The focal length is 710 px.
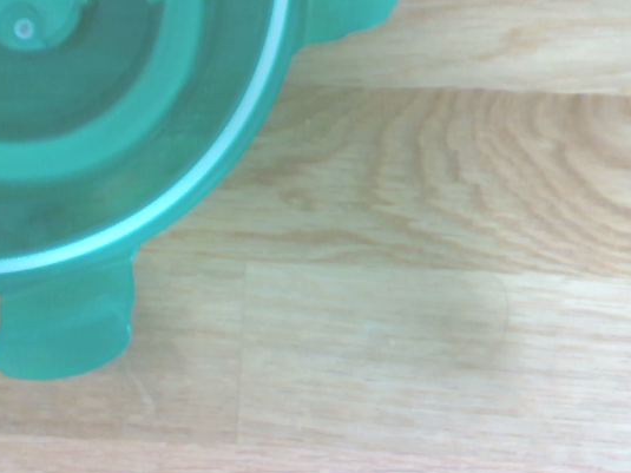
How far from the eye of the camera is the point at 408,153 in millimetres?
206

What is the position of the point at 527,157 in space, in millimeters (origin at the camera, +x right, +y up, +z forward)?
(61, 23, 205)

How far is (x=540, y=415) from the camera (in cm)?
20.3

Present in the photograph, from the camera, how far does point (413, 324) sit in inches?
8.07

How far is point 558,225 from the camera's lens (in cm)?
20.4

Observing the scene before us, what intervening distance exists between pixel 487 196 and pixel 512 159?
13 mm

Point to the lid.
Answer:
(80,103)

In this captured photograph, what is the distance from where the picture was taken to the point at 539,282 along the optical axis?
8.04 inches

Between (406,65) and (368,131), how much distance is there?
2.2 cm

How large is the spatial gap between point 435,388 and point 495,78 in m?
0.091

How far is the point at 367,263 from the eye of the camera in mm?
206

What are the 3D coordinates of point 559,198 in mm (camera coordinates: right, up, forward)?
(70, 11, 205)

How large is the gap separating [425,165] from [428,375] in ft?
0.198

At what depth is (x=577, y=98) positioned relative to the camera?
0.205m

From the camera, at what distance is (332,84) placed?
0.682ft
